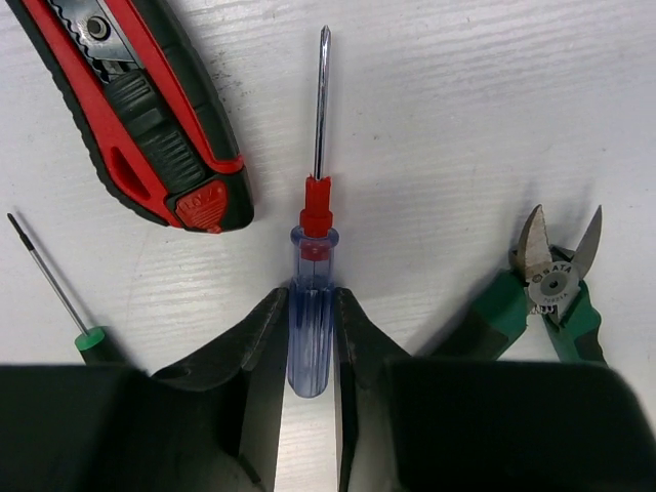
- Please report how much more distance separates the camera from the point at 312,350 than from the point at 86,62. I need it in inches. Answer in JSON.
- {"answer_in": 1.8}
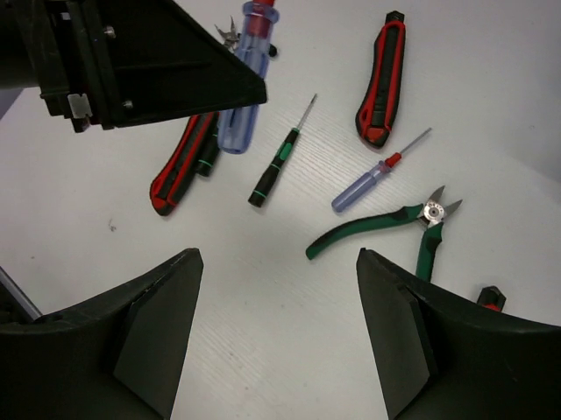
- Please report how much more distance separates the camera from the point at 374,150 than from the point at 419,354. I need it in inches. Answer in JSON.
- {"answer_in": 11.1}
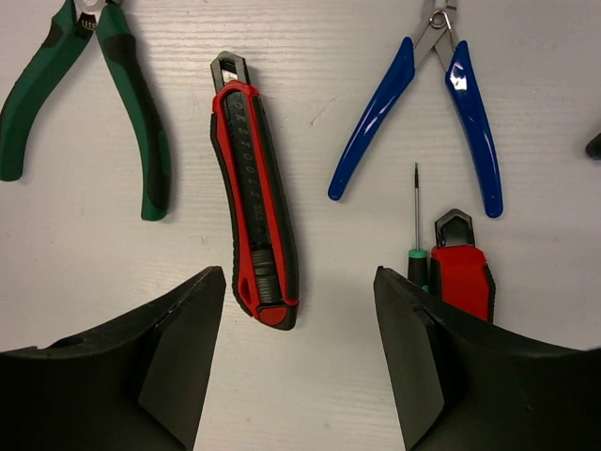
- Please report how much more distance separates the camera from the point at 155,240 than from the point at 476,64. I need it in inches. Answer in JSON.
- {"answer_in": 1.9}
